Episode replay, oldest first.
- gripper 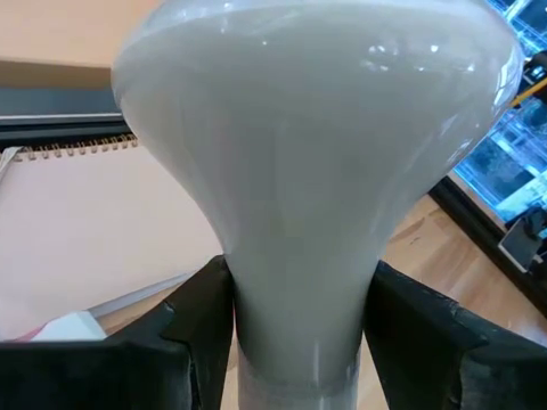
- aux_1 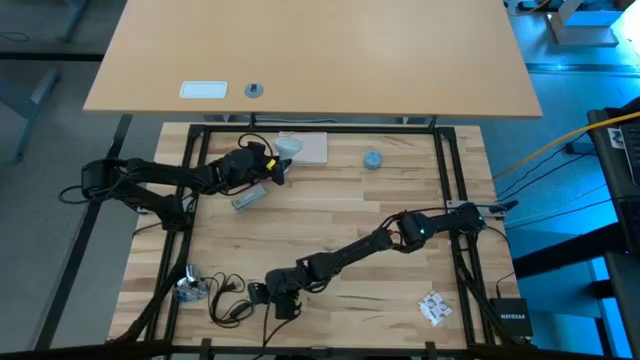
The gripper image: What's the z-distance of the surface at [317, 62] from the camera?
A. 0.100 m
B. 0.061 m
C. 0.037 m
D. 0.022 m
B. 0.061 m
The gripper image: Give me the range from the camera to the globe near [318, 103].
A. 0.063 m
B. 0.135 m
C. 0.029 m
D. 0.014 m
A. 0.063 m
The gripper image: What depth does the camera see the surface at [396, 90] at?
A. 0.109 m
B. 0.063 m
B. 0.063 m
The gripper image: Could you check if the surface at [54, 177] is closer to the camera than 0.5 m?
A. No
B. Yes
B. Yes
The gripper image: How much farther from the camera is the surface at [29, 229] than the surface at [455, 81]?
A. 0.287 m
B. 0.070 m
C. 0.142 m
C. 0.142 m
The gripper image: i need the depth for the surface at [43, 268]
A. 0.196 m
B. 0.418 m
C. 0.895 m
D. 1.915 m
A. 0.196 m
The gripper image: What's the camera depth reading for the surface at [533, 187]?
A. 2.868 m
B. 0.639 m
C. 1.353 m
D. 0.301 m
A. 2.868 m
